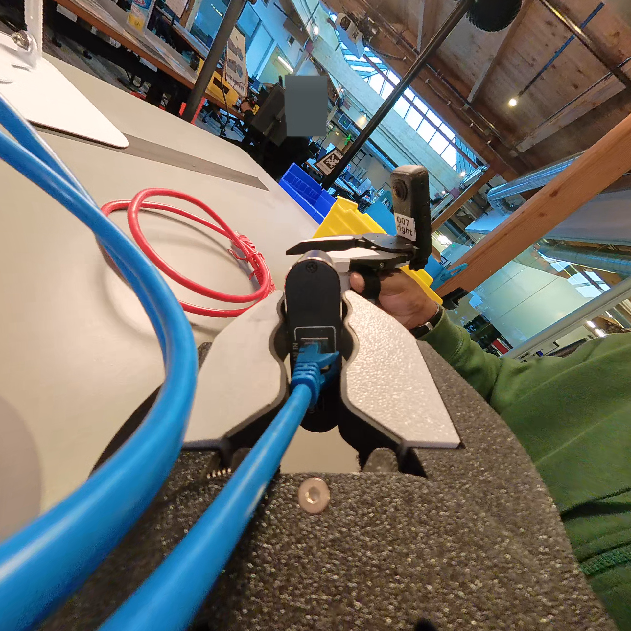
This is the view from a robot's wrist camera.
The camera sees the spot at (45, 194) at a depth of 19 cm.
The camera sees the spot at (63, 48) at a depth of 243 cm.
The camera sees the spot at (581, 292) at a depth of 290 cm.
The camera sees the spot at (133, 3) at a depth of 144 cm.
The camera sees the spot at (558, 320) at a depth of 262 cm.
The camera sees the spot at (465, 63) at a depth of 439 cm.
